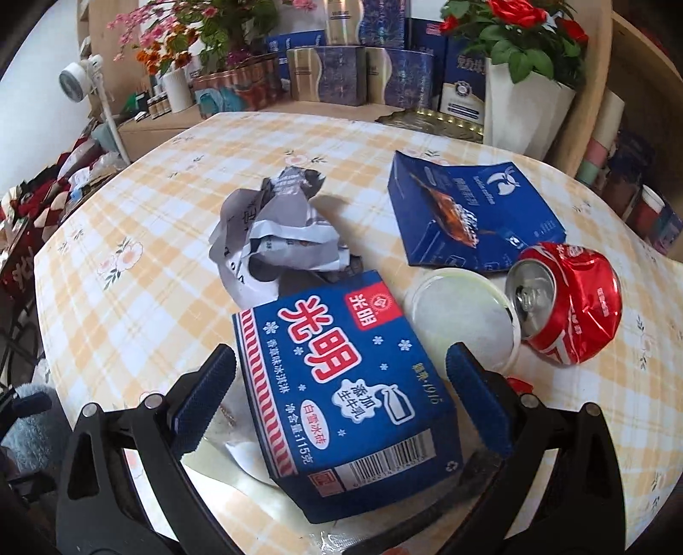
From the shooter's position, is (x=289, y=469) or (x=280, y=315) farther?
(x=280, y=315)

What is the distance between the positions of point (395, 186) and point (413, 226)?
6.2 centimetres

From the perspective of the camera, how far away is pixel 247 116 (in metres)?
0.459

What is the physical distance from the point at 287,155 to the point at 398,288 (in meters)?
0.239

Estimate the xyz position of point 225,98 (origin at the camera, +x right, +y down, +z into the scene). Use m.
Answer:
(-0.305, -0.458, 0.527)

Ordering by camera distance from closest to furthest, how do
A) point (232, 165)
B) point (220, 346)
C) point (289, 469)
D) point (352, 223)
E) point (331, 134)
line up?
1. point (289, 469)
2. point (220, 346)
3. point (352, 223)
4. point (232, 165)
5. point (331, 134)

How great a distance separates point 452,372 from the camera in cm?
10.3

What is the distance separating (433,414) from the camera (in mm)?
90

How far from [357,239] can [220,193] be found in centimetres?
16.9

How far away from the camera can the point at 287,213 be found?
0.417 feet

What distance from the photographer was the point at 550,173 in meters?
0.298

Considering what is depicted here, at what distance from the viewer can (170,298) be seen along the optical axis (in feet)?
0.573

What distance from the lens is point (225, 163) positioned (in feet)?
1.024

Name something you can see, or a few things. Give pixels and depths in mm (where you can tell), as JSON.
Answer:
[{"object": "crumpled grey paper", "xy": [278, 231], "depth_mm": 123}, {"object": "crushed red can", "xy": [572, 303]}, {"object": "flattened blue box", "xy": [474, 218], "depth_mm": 208}, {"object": "white lid", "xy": [461, 316], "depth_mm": 135}, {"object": "blue ice cream carton", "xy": [342, 376], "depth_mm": 103}]

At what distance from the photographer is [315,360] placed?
10.8 cm

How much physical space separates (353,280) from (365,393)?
58 mm

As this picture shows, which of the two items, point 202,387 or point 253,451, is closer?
point 202,387

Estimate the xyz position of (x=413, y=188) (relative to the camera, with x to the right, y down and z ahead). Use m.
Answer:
(0.055, -0.065, 0.187)
